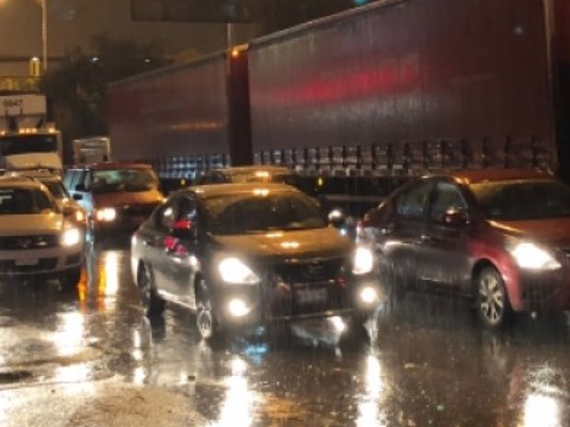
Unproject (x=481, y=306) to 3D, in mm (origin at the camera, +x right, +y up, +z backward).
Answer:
(1975, -935, -11844)

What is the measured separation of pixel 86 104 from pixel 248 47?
174 feet

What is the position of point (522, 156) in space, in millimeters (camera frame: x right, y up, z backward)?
(3058, 732, -15107)

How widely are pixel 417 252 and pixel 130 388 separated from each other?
14.9ft

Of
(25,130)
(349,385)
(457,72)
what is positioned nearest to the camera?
(349,385)

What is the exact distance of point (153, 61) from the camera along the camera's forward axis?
74.1m

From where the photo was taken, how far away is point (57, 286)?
16.8 m

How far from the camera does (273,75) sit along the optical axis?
78.7 ft

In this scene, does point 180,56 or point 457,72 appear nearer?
point 457,72

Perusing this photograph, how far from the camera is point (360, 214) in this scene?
20.5m

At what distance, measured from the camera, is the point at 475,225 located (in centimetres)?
1191

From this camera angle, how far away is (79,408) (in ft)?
28.7

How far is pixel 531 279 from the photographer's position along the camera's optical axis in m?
11.1

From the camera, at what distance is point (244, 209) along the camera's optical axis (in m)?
12.3

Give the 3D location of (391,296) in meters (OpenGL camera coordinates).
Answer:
(1.24, -0.96, -13.73)

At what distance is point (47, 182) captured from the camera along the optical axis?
71.2 ft

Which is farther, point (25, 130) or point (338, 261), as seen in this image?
point (25, 130)

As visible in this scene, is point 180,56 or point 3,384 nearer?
point 3,384

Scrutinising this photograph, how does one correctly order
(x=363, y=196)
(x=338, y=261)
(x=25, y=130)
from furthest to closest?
(x=25, y=130) → (x=363, y=196) → (x=338, y=261)

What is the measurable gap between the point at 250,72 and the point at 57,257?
424 inches

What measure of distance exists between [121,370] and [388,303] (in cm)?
445

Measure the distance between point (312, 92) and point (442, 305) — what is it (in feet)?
29.0

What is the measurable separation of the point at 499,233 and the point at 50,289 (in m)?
7.52
